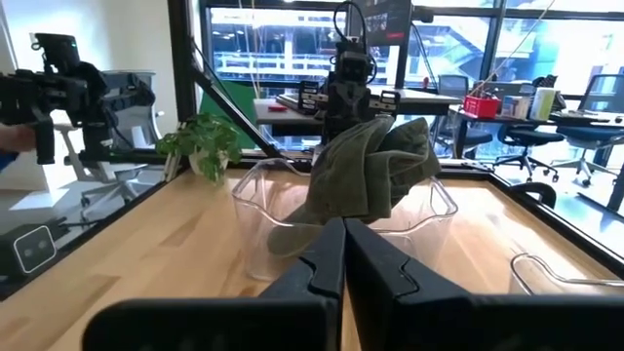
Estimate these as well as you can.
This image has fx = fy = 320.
Q1. Quick sanity check: pixel column 173, row 262 more than 0.7 metres out from the camera? (yes/no)
A1. no

Q2. How far does the camera sit from pixel column 220, row 18? (Unit: m)
A2. I'd estimate 3.47 metres.

Q3. closer to camera: pixel column 458, row 218 or pixel column 5, row 202?
A3. Pixel column 458, row 218 sits closer.

Q4. Is pixel column 500, row 107 more in the foreground than pixel column 178, row 97? (yes/no)
A4. no

Q5. Pixel column 13, row 31 — depth? (Unit: m)
A5. Pixel column 13, row 31 sits about 2.10 metres away.

Q6. Say how far pixel column 458, row 218 is from pixel column 500, row 107. (Unit: m)
A6. I get 2.31 metres.

Q7. Estimate how far pixel column 5, row 202 lies from pixel column 178, row 97 in the physical scene. (Unit: m)
A7. I get 2.91 metres.

